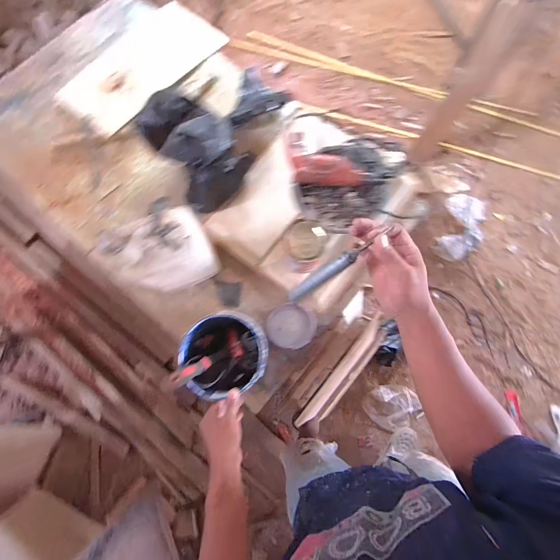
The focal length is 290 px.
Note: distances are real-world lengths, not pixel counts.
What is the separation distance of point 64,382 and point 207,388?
4.355 feet

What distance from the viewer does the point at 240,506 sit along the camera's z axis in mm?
473

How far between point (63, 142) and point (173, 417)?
1.267 m

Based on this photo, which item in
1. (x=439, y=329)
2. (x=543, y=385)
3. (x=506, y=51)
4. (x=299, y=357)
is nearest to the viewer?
(x=439, y=329)

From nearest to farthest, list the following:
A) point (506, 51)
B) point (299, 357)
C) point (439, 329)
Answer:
point (439, 329) < point (299, 357) < point (506, 51)

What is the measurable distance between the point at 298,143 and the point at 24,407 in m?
1.900

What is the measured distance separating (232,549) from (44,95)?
1383 mm

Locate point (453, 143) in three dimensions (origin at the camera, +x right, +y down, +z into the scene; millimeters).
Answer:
(1040, -817, 1720)

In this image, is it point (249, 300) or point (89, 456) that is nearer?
point (249, 300)

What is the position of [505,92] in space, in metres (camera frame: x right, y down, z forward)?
(1.091, -0.908, 1.388)

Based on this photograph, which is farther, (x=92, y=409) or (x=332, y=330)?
(x=92, y=409)

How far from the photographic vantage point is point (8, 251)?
5.308 feet

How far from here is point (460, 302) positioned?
1580 millimetres

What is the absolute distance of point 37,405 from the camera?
4.977 ft

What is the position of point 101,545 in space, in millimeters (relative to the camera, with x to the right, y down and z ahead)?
(-537, 800, 863)

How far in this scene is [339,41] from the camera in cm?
206.8

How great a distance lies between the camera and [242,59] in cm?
198.8

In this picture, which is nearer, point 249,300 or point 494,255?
point 249,300

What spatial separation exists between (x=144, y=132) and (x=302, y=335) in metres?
0.673

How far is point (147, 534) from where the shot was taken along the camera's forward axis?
1086 millimetres

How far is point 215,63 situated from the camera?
1027mm

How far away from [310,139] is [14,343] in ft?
5.872

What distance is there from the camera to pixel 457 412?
407 millimetres
